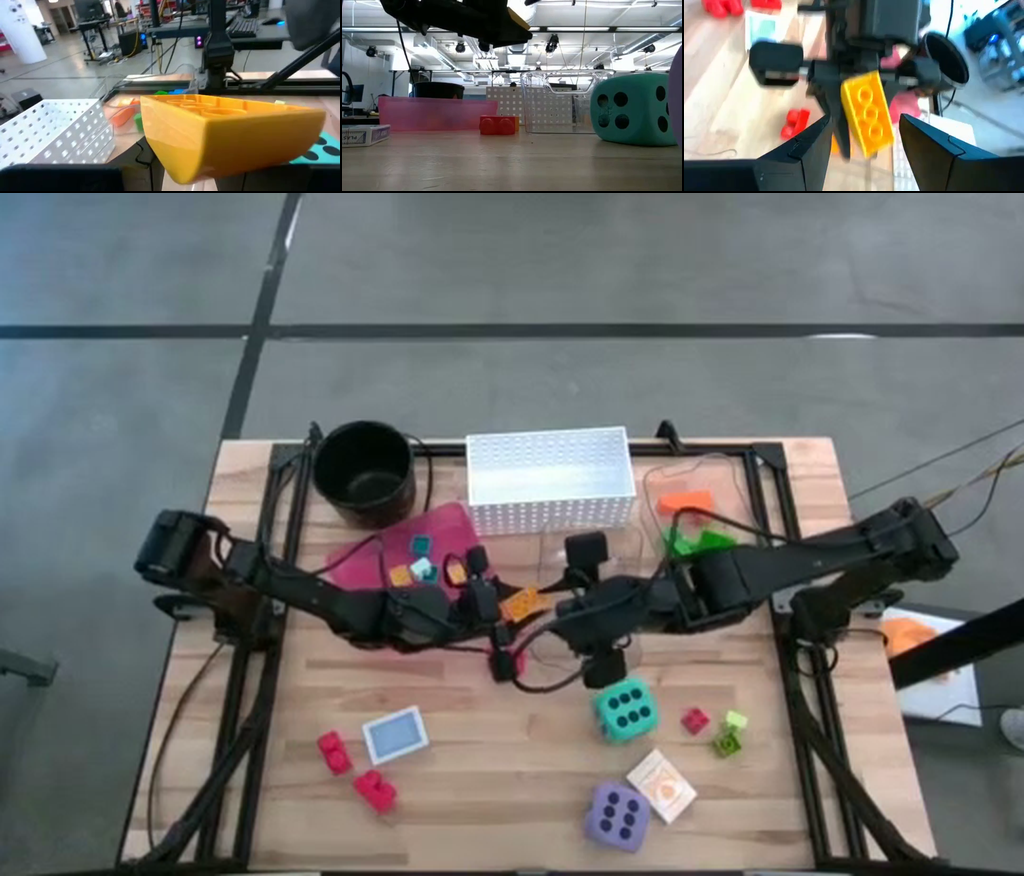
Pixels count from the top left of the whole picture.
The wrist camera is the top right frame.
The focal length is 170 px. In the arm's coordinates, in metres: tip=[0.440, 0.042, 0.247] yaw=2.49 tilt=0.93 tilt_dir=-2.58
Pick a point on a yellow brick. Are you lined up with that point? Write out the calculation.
Yellow brick: at (866, 110)
Going straight down, the gripper lands at: (838, 141)
Gap right in the image ≈ 0.010 m
Gap up in the image ≈ 0.019 m
Image right, in the arm's axes = (cos(yaw), sin(yaw)) = (cos(2.49), sin(2.49)) = (-0.795, 0.606)
Image up, in the arm's axes = (-sin(yaw), cos(yaw)) = (-0.606, -0.795)
Move = gap right × image right + gap up × image up = 0.010 × (-0.795, 0.606) + 0.019 × (-0.606, -0.795) = (-0.019, -0.009) m
Target = tip + move = (0.440, 0.042) + (-0.019, -0.009) = (0.421, 0.033) m
Length of the move = √((-0.019)² + (-0.009)²) = 0.021 m
Lined up (within 0.02 m)? 0.021 ≥ 0.02, so no
